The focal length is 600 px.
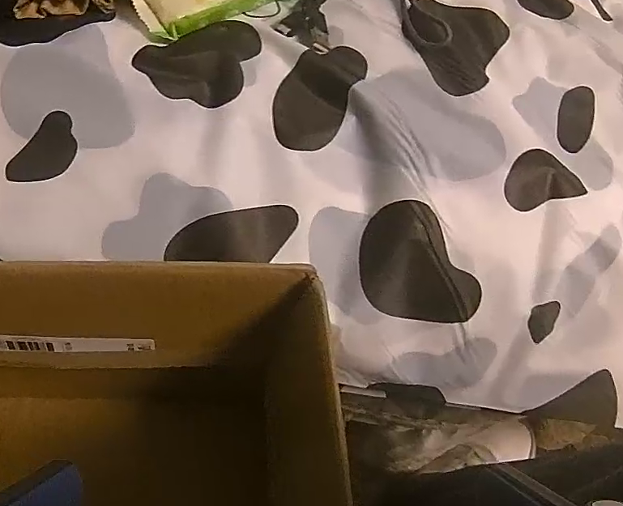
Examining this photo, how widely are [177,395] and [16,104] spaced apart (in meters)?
0.191

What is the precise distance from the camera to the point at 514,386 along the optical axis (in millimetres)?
340

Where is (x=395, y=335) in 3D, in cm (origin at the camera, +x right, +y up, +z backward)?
(4.4, -4.3, -31.4)

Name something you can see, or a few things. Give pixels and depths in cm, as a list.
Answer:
- bedspread (373,125): 31.1 cm
- cardboard box (33,311): 24.4 cm

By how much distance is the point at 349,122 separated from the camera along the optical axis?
314mm

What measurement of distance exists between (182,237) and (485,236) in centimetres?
15.3

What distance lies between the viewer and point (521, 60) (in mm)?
362

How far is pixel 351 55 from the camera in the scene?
1.104 ft

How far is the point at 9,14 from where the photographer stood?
31.1 centimetres

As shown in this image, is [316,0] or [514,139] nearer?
[514,139]

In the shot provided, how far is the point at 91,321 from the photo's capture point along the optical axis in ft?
0.832

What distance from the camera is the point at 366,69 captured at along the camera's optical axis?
0.332m

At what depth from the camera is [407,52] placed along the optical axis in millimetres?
346

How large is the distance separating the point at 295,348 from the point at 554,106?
23.0 centimetres

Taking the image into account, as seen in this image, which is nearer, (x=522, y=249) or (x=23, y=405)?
(x=522, y=249)

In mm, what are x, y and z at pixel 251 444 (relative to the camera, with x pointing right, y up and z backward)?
(-35, -114, -348)

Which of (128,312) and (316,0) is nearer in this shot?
(128,312)

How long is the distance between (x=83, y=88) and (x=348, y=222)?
0.501 ft
